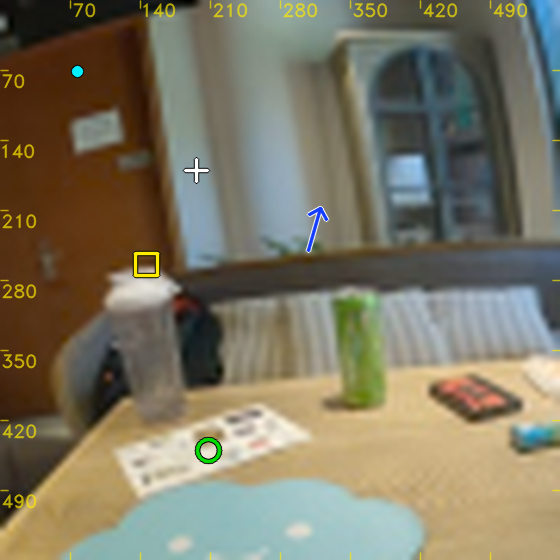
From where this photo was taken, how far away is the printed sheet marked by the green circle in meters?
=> About 0.62 m
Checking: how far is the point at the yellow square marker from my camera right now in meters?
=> About 3.28 m
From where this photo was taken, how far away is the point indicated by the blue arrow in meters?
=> About 3.10 m
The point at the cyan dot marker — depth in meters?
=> About 3.18 m
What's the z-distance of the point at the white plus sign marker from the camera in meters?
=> About 3.14 m
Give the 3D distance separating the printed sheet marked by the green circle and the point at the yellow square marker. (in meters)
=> About 2.78 m
